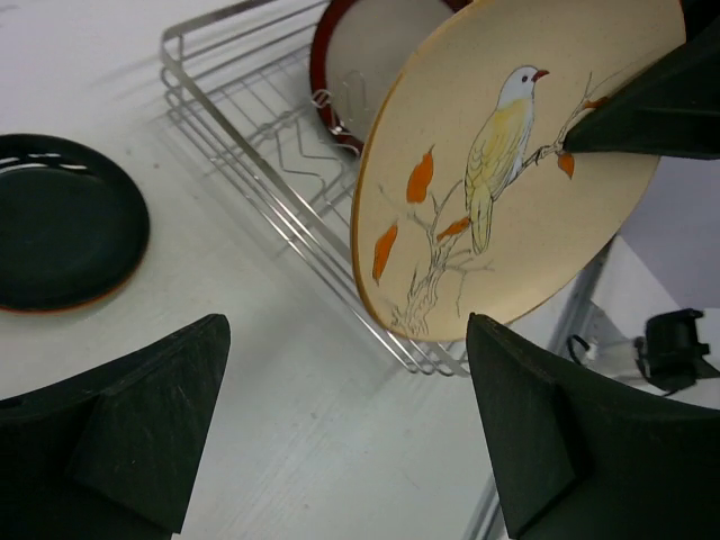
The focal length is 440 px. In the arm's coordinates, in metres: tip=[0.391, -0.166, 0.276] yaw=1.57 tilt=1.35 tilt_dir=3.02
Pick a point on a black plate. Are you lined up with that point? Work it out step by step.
Black plate: at (73, 213)
Going straight down, the gripper lands at: (202, 415)
Offset right in the picture ≈ -0.129 m
Offset up in the picture ≈ 0.149 m
Picture right, in the arm's axes = (cos(yaw), sin(yaw)) = (cos(1.57), sin(1.57)) = (0.001, 1.000)
Picture up, in the arm's axes = (-sin(yaw), cos(yaw)) = (-1.000, 0.001)
Move = offset right × picture right + offset up × picture up = -0.129 × (0.001, 1.000) + 0.149 × (-1.000, 0.001) = (-0.149, -0.129) m
Goal = tip + move = (0.391, -0.166) + (-0.149, -0.129) = (0.242, -0.295) m
Distance to move = √((-0.149)² + (-0.129)²) = 0.197 m
Lined up (within 0.02 m)? 0.197 ≥ 0.02, so no
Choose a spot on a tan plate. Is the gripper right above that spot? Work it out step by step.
Tan plate: at (456, 239)
Going straight down, the gripper lands at: (202, 415)
Offset right in the picture ≈ 0.080 m
Offset up in the picture ≈ 0.070 m
Picture right, in the arm's axes = (cos(yaw), sin(yaw)) = (cos(1.57), sin(1.57)) = (0.001, 1.000)
Picture up, in the arm's axes = (-sin(yaw), cos(yaw)) = (-1.000, 0.001)
Move = offset right × picture right + offset up × picture up = 0.080 × (0.001, 1.000) + 0.070 × (-1.000, 0.001) = (-0.070, 0.080) m
Goal = tip + move = (0.391, -0.166) + (-0.070, 0.080) = (0.321, -0.086) m
Distance to move = √((-0.070)² + 0.080²) = 0.106 m
Lined up (within 0.02 m)? 0.106 ≥ 0.02, so no
